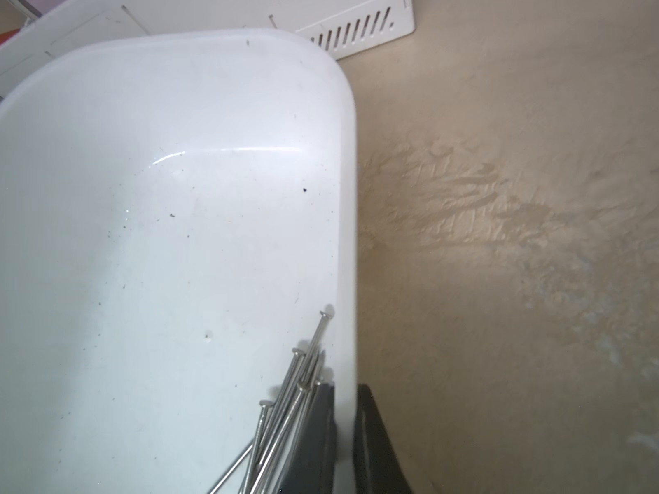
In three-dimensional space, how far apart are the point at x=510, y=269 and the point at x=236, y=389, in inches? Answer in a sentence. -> The distance of the point at x=510, y=269 from the point at x=236, y=389 is about 5.4 inches.
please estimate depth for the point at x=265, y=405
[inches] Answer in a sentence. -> Relative to the camera, the point at x=265, y=405 sits at a depth of 5.1 inches.
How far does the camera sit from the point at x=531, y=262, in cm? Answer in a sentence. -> Along the camera's viewing axis, the point at x=531, y=262 is 11.7 centimeters out.
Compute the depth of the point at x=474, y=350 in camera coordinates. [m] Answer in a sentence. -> In this image, the depth of the point at x=474, y=350 is roughly 0.117 meters.
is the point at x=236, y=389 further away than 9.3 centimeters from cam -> Yep.
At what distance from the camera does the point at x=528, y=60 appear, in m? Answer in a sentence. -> In this image, the depth of the point at x=528, y=60 is roughly 0.142 meters.
